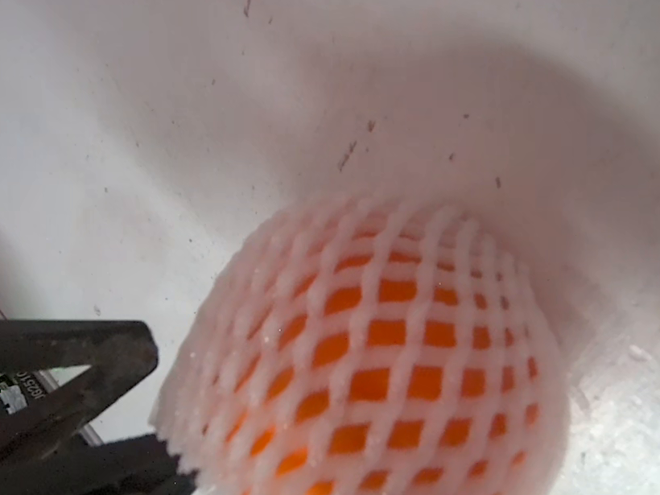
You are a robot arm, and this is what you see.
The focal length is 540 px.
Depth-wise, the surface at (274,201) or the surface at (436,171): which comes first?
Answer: surface at (436,171)
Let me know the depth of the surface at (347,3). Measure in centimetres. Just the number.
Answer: 15.4
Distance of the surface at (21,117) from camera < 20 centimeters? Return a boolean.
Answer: false
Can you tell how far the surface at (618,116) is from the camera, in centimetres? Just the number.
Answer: 12.1
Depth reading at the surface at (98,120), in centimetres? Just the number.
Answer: 23.1
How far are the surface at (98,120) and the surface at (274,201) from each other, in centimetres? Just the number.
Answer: 9.8
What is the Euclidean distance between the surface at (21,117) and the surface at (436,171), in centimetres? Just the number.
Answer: 21.8
